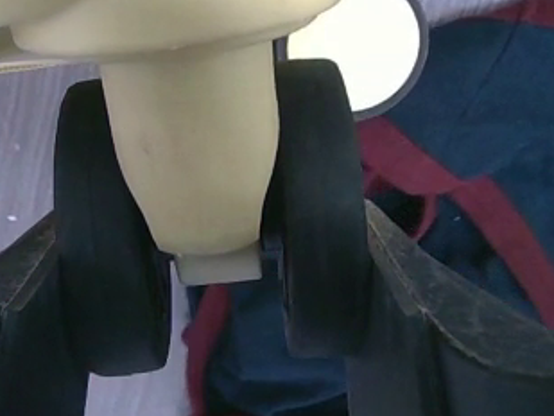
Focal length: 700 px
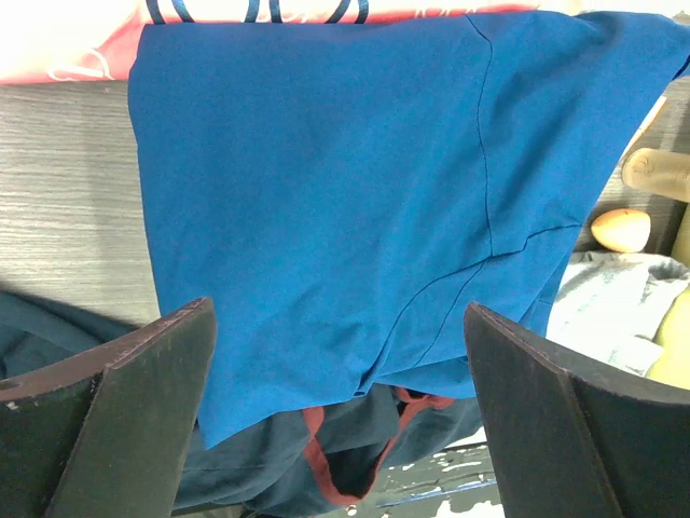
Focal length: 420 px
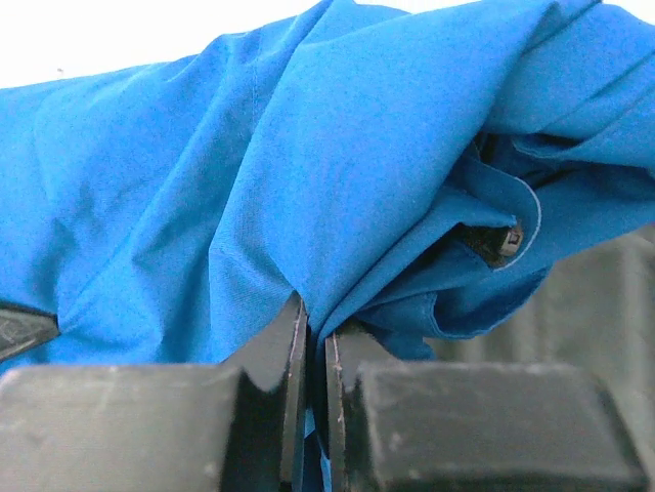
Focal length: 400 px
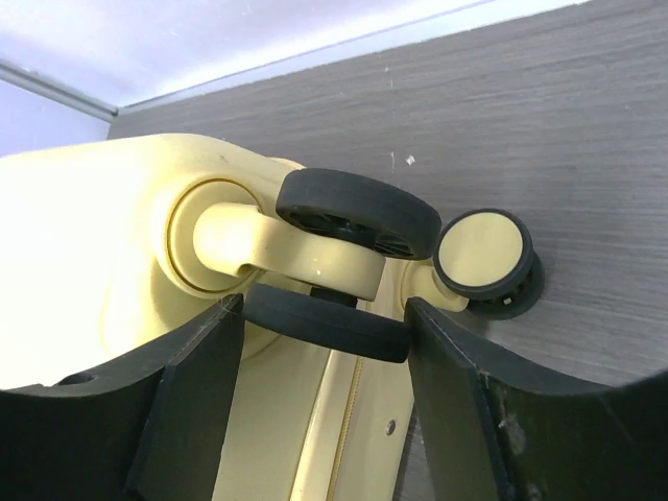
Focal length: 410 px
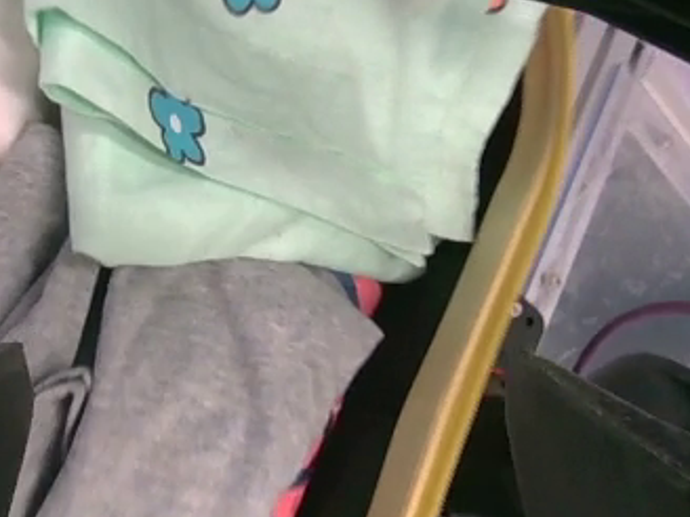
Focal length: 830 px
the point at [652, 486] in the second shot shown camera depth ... 6.2 cm
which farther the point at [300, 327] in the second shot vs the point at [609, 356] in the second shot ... the point at [609, 356] in the second shot
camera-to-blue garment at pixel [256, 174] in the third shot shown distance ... 12.4 cm
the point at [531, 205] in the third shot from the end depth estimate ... 10.9 cm
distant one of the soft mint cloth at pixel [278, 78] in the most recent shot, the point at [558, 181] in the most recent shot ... the point at [558, 181] in the most recent shot
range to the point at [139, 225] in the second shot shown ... 29.1 cm
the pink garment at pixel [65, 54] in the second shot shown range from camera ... 22.4 cm
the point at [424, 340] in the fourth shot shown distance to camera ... 11.7 cm
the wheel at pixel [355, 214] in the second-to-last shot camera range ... 10.4 cm
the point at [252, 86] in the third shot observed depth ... 14.3 cm
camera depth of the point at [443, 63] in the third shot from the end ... 9.6 cm
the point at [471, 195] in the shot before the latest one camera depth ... 29.3 cm
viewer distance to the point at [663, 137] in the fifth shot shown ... 58.4 cm
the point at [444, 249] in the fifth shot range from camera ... 32.9 cm
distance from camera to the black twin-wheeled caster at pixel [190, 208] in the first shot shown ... 11.2 cm
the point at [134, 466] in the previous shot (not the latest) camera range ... 6.8 cm
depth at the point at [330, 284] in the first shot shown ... 11.6 cm
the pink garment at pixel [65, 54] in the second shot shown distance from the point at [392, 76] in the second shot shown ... 17.6 cm
